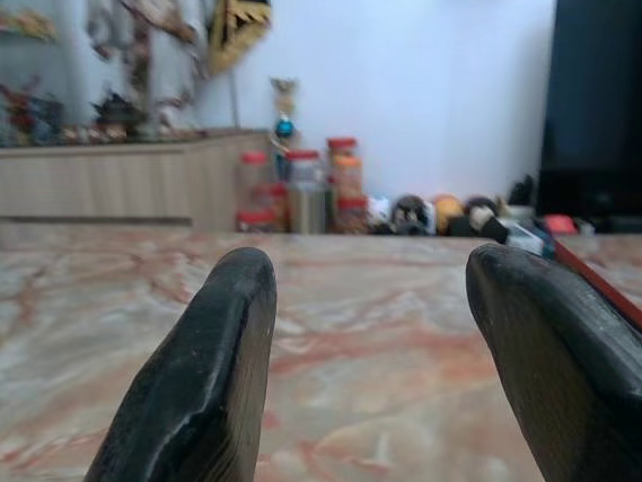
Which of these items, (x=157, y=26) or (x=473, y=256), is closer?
(x=473, y=256)

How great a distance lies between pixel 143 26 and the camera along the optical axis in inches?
46.02

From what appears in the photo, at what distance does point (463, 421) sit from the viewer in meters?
0.32

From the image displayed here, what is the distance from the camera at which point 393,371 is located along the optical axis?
386 millimetres

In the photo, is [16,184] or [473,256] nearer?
[473,256]

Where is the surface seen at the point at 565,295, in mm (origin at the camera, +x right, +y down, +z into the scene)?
(39, 9, 72)

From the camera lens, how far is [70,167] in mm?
994

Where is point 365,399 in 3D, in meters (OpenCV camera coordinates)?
(0.034, 0.121, 0.352)

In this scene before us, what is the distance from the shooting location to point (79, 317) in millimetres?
506

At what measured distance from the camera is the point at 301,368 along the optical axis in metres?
0.40

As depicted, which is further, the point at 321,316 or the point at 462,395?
the point at 321,316

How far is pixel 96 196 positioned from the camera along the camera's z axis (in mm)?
1003

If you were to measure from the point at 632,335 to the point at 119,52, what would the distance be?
4.564ft

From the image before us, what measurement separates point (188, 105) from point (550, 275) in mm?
1340

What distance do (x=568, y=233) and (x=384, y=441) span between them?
98.0 centimetres

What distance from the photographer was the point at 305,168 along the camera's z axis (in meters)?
1.33

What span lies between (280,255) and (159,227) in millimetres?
409
